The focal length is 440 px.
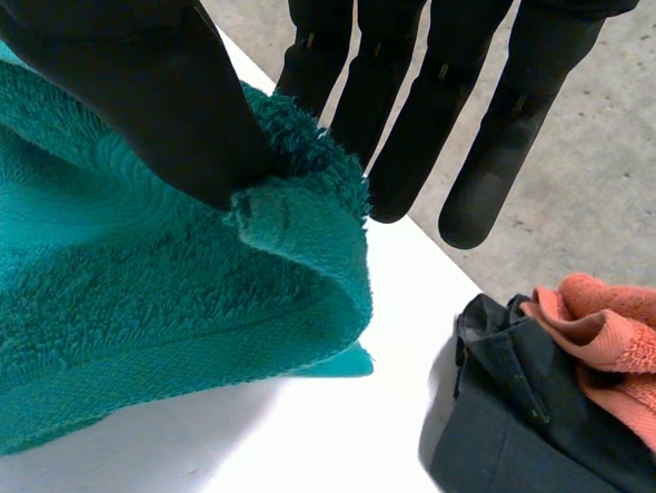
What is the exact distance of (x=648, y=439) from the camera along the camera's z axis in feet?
0.722

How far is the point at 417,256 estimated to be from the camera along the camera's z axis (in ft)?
1.819

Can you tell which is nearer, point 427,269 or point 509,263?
point 427,269

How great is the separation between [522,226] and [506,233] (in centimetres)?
2.3

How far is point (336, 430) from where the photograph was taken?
0.757ft

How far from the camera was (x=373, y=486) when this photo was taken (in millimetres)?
220

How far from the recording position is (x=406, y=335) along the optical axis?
366 millimetres

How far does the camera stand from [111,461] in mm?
148

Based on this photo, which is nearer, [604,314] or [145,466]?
[145,466]

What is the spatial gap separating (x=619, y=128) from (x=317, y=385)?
54.6 centimetres

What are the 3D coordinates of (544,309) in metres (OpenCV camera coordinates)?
(0.166, 0.049, 0.336)

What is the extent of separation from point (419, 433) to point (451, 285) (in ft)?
1.035

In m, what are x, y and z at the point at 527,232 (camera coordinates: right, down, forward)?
(0.287, -0.021, 0.626)

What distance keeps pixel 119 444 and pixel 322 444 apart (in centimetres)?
9.9

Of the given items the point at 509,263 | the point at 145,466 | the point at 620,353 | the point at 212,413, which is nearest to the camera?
the point at 145,466

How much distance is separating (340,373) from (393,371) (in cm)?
5.9

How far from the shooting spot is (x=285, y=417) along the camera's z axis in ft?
0.699

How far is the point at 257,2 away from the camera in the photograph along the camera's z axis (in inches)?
26.44

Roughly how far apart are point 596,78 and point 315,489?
59.7 centimetres

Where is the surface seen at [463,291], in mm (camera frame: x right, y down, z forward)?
(182, 60, 590)

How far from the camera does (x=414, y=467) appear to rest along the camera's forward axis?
25.1 cm

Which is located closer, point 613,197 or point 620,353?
point 620,353

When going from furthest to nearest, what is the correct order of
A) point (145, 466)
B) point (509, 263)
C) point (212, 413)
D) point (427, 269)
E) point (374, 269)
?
point (509, 263), point (427, 269), point (374, 269), point (212, 413), point (145, 466)
